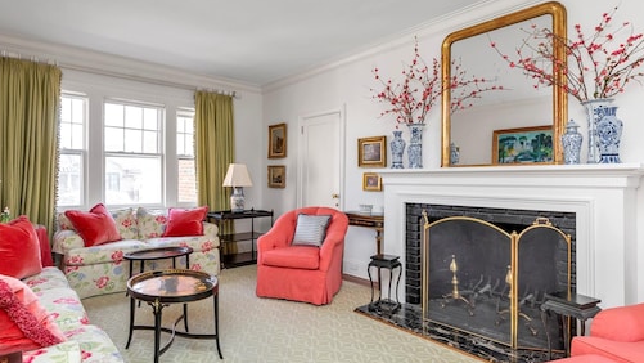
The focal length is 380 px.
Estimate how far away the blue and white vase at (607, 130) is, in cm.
241.2
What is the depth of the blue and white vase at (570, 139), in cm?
258.2
